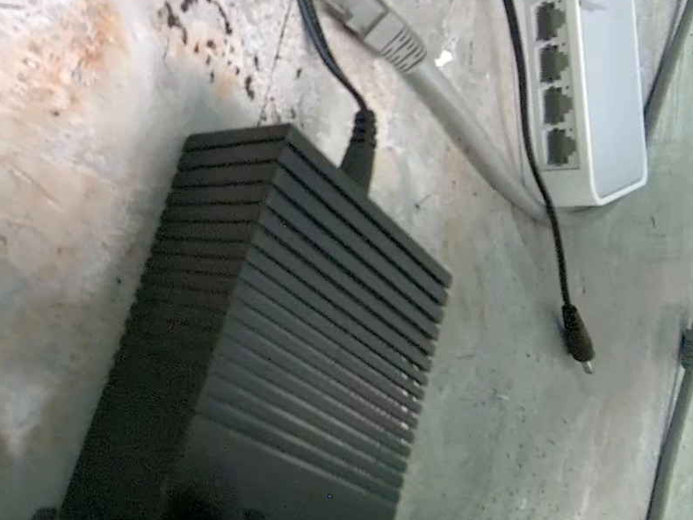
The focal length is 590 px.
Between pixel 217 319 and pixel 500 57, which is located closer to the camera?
pixel 217 319

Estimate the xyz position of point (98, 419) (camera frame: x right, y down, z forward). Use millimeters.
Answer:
(-44, 27, 102)

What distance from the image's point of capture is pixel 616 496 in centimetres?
35.6

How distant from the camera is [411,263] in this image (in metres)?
0.14

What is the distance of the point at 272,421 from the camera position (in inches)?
4.08

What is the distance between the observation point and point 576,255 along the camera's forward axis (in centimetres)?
31.2

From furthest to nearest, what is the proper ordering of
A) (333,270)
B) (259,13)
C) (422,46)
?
(422,46) > (259,13) > (333,270)

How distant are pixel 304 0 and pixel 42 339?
103 millimetres

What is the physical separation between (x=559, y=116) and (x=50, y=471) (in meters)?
0.22

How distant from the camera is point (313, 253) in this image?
11.1 cm

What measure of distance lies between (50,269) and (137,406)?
0.03 meters

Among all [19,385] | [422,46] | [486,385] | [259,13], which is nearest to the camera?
[19,385]

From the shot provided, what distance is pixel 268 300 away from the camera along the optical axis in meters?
0.10

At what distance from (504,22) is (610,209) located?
0.433 ft

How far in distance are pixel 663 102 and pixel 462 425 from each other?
11.31 inches

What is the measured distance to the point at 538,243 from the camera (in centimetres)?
27.8

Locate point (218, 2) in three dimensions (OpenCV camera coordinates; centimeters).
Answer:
(-2.8, -5.4, 12.8)

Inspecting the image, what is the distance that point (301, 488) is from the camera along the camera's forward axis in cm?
11.0

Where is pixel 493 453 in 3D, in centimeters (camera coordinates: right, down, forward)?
(4.6, 6.3, 24.5)

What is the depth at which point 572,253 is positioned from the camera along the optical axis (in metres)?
0.31

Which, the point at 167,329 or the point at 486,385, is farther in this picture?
the point at 486,385

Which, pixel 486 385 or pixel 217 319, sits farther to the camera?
pixel 486 385

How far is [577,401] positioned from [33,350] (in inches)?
10.44
